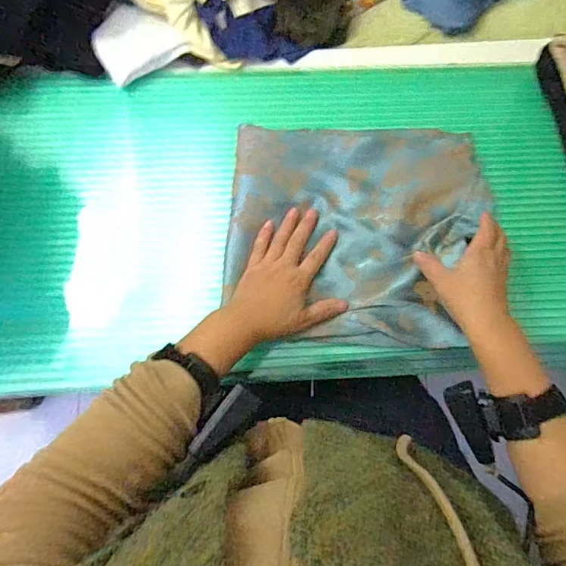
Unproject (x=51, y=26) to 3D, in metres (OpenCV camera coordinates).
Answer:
(-0.306, -0.346, 0.591)

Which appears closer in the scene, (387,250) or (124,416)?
(124,416)

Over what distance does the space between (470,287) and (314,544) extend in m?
0.280

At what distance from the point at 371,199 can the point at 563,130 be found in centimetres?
28.1

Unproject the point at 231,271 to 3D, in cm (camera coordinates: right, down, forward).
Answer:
(-5.6, -1.6, 51.8)

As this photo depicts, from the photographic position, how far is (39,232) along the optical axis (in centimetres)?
72.2

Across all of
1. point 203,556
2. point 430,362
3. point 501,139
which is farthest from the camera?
point 501,139

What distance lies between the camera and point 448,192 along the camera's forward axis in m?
0.496

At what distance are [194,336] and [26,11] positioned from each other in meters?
0.497

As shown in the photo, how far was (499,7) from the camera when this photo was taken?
23.26 inches

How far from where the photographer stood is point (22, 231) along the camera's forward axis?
699 millimetres

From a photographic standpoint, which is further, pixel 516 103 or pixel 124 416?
pixel 516 103

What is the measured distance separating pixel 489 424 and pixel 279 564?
9.83 inches

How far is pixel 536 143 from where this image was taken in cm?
51.1

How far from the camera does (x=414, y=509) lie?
259 millimetres

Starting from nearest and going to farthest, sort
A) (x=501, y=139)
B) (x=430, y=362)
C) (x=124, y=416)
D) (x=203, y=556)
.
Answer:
(x=203, y=556)
(x=124, y=416)
(x=430, y=362)
(x=501, y=139)

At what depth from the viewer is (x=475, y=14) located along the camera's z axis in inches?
22.88

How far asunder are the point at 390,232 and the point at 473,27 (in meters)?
0.388

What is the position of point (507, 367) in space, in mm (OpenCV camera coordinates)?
(205, 76, 378)

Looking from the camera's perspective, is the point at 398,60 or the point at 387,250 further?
the point at 398,60

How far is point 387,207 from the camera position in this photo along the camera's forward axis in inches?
19.89

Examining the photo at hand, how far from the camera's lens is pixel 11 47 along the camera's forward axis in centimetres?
58.1

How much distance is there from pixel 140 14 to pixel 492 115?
0.497 meters
